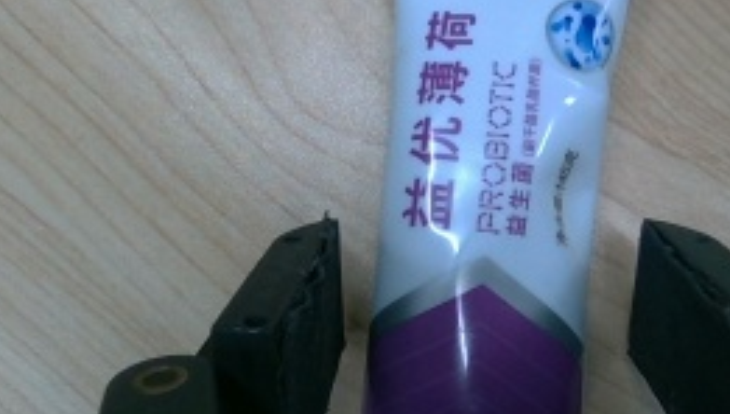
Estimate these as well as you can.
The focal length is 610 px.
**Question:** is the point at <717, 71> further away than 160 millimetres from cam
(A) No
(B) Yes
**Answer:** A

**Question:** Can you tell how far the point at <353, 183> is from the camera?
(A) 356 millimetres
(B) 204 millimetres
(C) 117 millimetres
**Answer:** C

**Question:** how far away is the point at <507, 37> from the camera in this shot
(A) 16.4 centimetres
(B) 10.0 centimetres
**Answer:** B

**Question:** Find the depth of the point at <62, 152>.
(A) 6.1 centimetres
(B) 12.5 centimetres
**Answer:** B

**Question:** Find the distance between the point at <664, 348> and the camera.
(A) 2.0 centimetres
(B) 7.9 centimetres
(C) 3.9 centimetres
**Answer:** B

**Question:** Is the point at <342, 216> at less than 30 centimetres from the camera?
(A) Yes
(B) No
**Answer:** A

